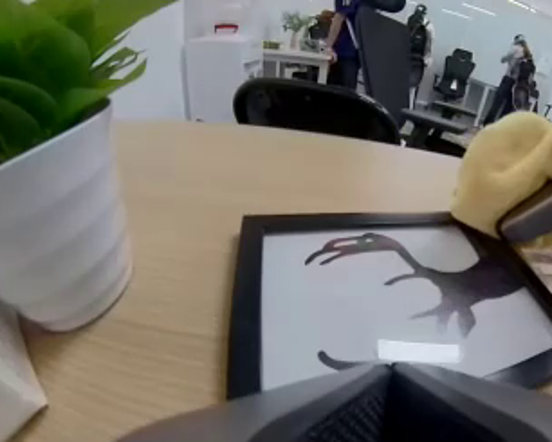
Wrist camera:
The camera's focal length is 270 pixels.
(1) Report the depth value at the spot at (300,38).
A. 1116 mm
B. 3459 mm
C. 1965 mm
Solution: C
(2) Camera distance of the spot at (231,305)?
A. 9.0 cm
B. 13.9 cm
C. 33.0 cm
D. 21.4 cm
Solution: B
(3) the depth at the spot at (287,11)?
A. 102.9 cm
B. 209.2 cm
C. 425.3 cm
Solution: B
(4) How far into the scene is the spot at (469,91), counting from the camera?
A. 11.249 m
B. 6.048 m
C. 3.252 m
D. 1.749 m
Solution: C
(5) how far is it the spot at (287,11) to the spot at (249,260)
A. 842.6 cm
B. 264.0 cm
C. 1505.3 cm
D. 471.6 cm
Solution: B
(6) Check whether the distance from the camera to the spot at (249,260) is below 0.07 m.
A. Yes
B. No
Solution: B
